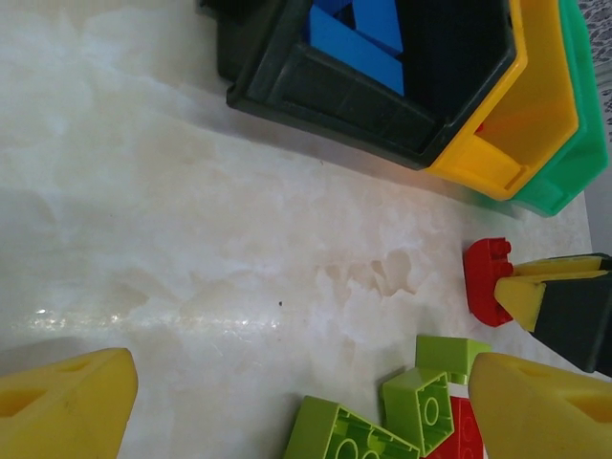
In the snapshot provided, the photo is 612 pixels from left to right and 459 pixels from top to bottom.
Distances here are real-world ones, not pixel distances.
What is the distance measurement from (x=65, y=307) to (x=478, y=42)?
20.0cm

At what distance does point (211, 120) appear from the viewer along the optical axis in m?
0.149

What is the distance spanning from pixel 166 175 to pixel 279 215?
0.172 ft

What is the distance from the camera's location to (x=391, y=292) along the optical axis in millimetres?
215

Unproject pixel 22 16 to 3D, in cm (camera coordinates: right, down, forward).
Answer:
(-8.1, -6.3, 10.9)

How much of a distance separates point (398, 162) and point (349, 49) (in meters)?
0.059

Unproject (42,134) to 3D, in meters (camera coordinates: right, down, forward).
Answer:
(-0.075, -0.029, 0.109)

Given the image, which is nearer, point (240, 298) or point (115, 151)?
point (115, 151)

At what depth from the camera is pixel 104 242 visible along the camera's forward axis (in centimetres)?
11.6

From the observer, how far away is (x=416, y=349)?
22.4 centimetres

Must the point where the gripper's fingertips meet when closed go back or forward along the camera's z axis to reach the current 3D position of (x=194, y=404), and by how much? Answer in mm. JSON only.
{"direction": "forward", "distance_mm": 34}

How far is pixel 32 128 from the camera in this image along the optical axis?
0.351 ft

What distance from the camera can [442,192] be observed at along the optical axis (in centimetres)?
27.6

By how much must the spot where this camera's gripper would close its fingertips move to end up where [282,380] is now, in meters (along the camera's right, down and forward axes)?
(-0.008, 0.026, 0.061)

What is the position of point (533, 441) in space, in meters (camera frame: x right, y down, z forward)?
(0.044, 0.039, 0.070)

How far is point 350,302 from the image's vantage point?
7.47 inches

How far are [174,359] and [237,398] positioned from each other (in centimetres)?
3.0

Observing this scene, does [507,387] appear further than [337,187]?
No

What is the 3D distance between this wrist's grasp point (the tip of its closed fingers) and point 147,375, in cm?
5.7

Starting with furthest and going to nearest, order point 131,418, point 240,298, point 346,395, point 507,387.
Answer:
point 346,395 → point 240,298 → point 131,418 → point 507,387

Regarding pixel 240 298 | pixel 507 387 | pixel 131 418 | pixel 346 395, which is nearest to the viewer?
pixel 507 387

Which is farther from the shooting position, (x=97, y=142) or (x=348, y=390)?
(x=348, y=390)

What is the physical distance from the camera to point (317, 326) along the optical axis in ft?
0.566

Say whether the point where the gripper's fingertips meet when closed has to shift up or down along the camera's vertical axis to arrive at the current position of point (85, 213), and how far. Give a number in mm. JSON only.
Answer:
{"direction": "up", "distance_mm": 40}

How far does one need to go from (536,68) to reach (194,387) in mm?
300

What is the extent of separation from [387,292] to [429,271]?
0.051 meters

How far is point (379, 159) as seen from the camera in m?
0.225
